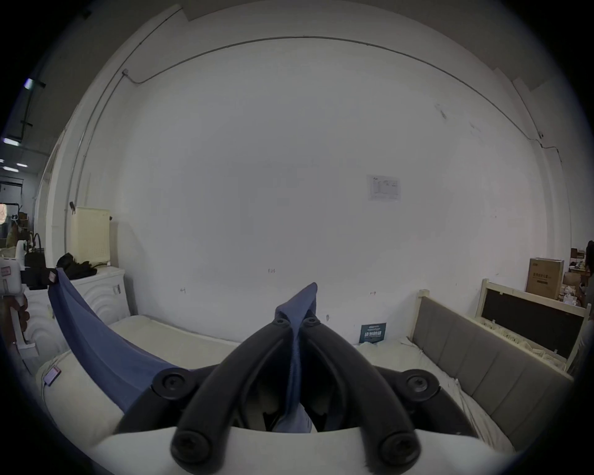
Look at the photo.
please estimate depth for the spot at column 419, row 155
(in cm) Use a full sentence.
From the lens, the spot at column 419, row 155 is about 95.3 centimetres away.
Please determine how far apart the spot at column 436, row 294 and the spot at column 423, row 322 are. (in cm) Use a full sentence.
The spot at column 436, row 294 and the spot at column 423, row 322 sit about 30.4 centimetres from each other.
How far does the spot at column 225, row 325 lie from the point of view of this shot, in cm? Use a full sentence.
The spot at column 225, row 325 lies at roughly 100.9 centimetres from the camera.
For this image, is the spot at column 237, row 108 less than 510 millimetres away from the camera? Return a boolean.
false
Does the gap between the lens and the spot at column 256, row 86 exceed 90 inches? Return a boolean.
false
